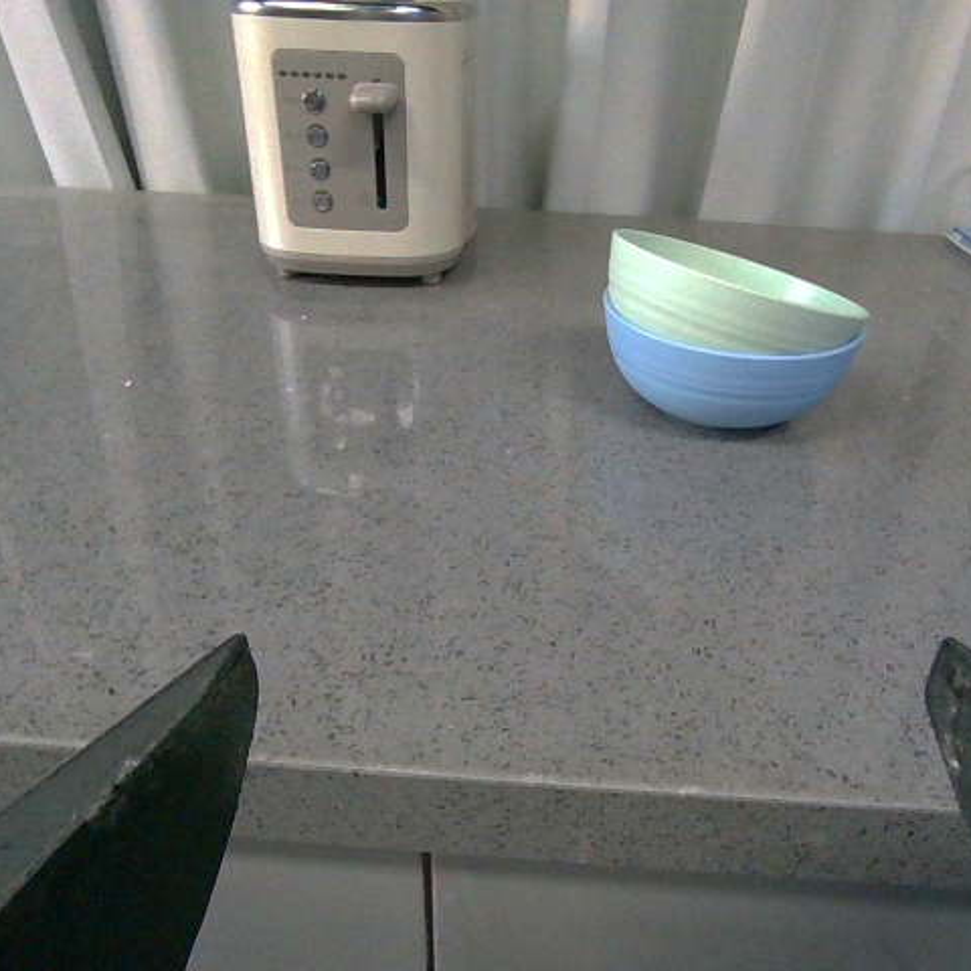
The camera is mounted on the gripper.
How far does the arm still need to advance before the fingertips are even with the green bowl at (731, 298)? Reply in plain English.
I'd say 28.5 cm.
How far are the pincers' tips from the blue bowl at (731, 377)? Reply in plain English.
Looks like 30.0 cm.
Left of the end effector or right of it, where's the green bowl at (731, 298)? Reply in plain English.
The answer is right.
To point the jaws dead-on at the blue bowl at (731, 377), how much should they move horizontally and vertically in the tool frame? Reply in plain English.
It's 9.5 cm right and 7.0 cm down in the gripper's frame.
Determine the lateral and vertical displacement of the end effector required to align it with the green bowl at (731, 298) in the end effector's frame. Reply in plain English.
Shift 9.2 cm right and 3.5 cm down.
